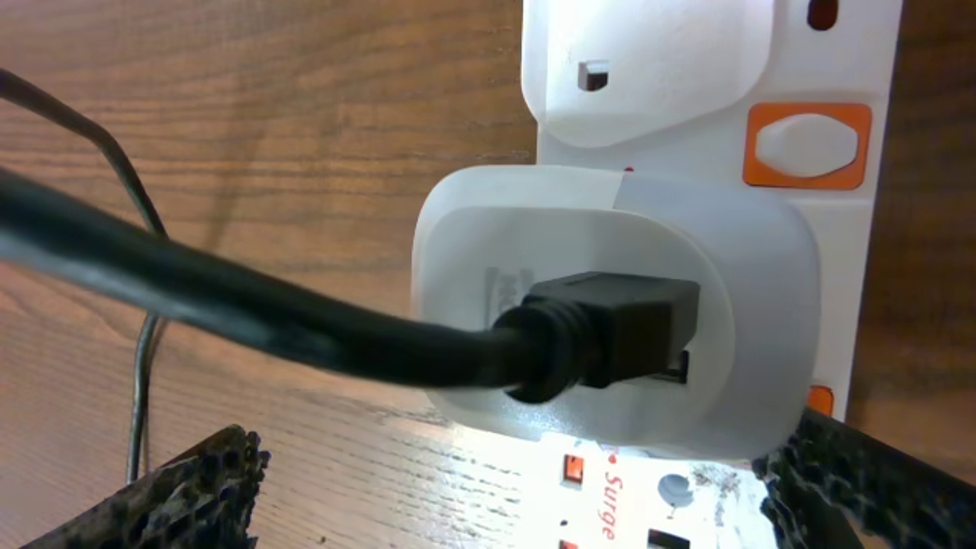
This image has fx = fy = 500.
how far is the orange switch at (809, 145) in front of gripper along the direction its pointing
(Unit: mm) 21
Say whether the arm needs to shift left or right to align with the white adapter at (610, 229). right
Does the direction the gripper faces take it within 40 millimetres of the orange switch at (809, 145)? True or false? False
